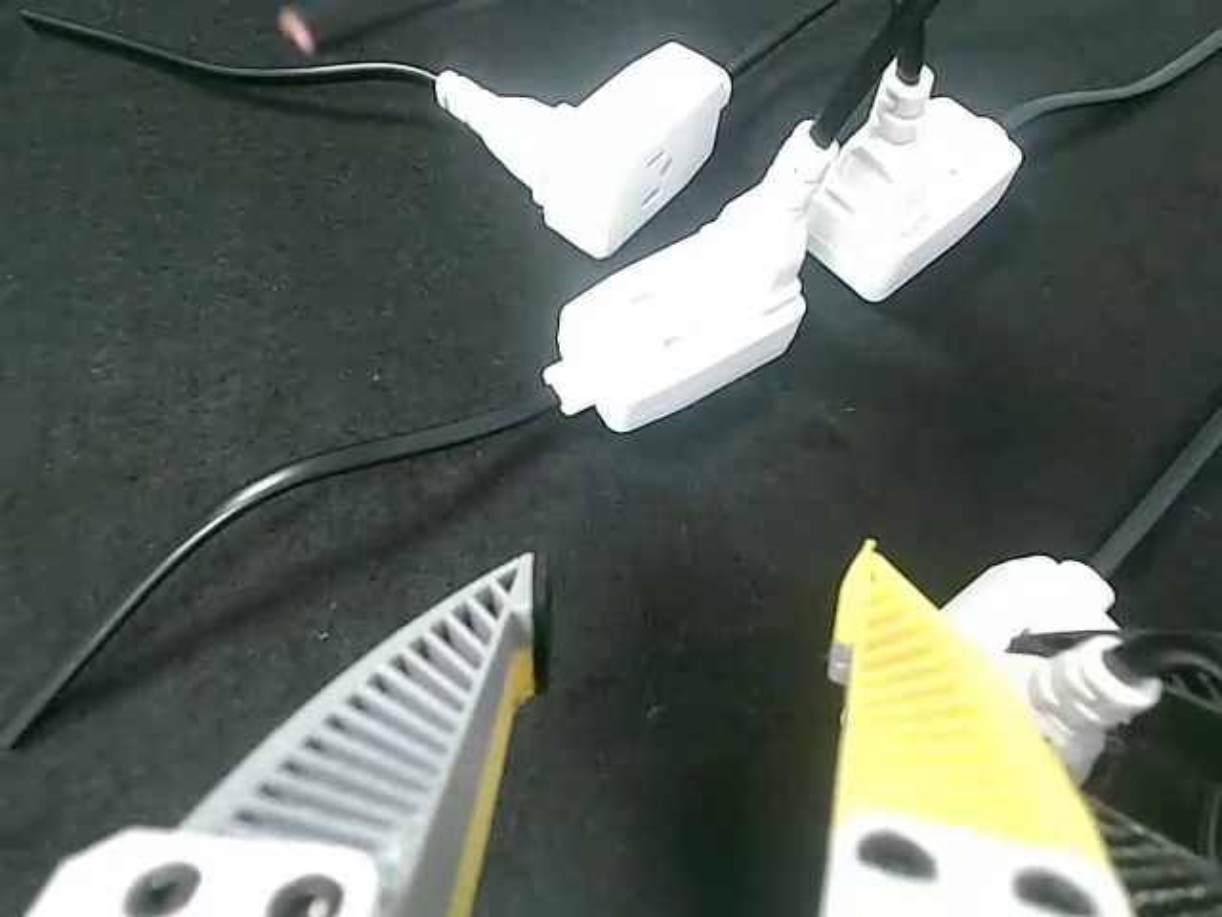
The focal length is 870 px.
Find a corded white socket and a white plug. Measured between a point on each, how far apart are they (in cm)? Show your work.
Corded white socket: pixel (919, 176), depth: about 18.5 cm
White plug: pixel (711, 306), depth: about 18.4 cm
Difference across the image: about 5.2 cm
Depth difference = 18.5 - 18.4 = 0.1 cm
Total distance = sqrt(difference across the image^2 + depth difference^2) = sqrt(5.2^2 + 0.1^2) = 5.2 cm
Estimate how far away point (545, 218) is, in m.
0.219
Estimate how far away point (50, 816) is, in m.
0.160
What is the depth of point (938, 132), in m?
0.205
